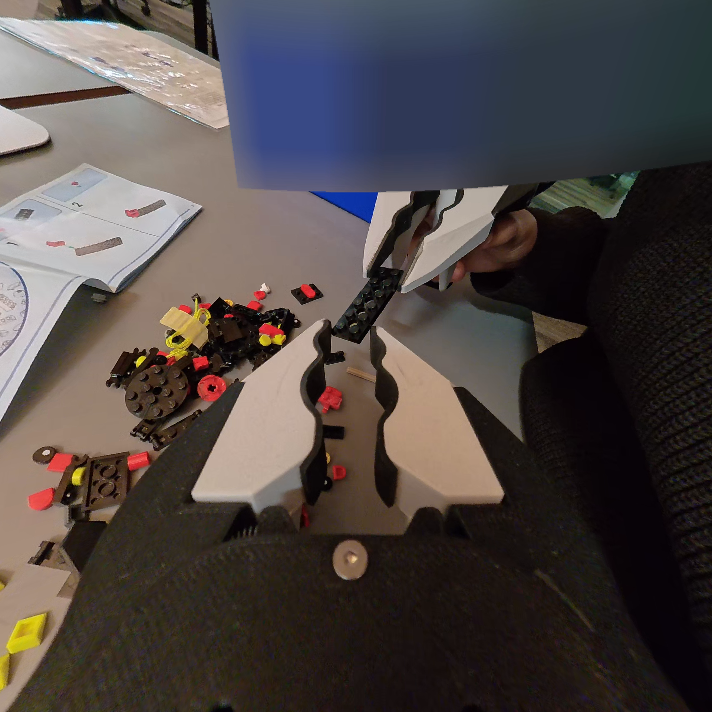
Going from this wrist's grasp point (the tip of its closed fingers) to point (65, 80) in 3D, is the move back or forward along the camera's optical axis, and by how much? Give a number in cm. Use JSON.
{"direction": "forward", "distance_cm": 19.2}

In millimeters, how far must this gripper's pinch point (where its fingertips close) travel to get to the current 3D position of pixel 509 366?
213

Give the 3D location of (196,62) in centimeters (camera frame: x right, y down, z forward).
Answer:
(-27.3, -50.2, 51.2)

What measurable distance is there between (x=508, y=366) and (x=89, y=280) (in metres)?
0.338

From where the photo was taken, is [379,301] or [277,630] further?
[379,301]

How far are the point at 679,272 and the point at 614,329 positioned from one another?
43 millimetres

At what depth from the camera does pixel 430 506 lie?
66 millimetres

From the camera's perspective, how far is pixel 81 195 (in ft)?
0.808

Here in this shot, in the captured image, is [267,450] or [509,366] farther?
[509,366]

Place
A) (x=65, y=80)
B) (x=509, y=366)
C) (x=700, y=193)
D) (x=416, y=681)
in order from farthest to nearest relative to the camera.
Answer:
1. (x=65, y=80)
2. (x=509, y=366)
3. (x=700, y=193)
4. (x=416, y=681)

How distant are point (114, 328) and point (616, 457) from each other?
331 mm

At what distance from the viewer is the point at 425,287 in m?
0.334

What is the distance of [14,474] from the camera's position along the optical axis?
0.135 m

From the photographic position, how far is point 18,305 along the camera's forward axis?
156mm

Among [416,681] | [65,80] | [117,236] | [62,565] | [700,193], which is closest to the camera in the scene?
[416,681]

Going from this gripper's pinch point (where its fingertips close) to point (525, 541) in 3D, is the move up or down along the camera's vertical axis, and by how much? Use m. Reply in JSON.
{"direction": "down", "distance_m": 0.050}

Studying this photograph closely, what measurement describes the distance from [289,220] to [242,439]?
0.304m

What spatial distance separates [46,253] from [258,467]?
9.53 inches

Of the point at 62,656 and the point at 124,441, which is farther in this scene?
the point at 124,441

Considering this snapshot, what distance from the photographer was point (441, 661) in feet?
0.131

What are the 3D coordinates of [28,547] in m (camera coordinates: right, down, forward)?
(-0.135, 0.079, 0.123)

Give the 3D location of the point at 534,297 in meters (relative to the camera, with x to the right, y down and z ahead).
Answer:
(0.171, -0.056, 0.286)

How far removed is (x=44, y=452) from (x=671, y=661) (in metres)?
0.308

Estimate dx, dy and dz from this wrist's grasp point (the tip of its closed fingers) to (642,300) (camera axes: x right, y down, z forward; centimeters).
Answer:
(15.8, -1.6, 1.2)

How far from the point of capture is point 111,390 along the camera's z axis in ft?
0.553

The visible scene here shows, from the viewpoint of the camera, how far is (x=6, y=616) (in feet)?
0.365

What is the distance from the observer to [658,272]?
0.524 ft
